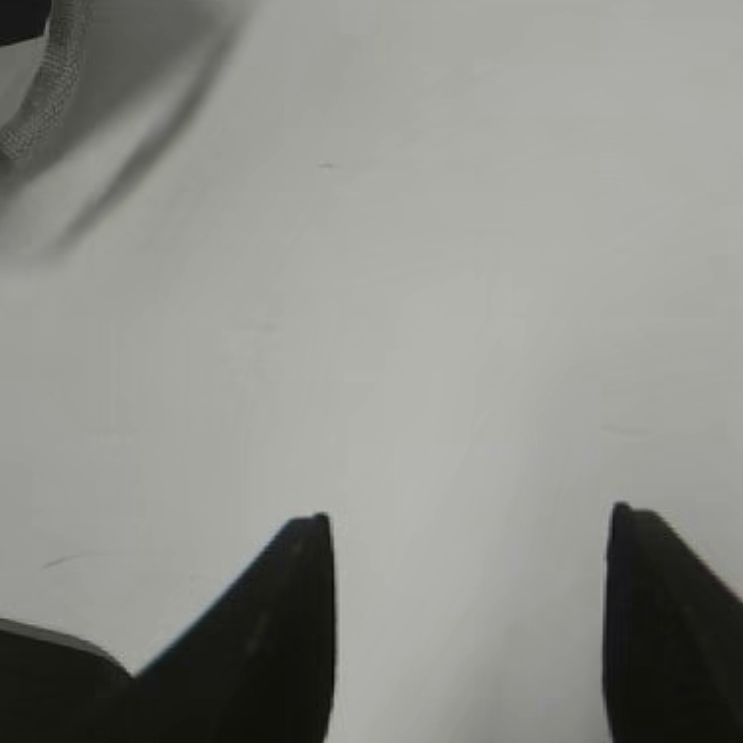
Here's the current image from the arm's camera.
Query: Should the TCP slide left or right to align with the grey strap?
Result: Left
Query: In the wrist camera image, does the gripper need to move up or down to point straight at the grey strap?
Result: Up
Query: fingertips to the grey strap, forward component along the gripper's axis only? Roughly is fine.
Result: 13 inches
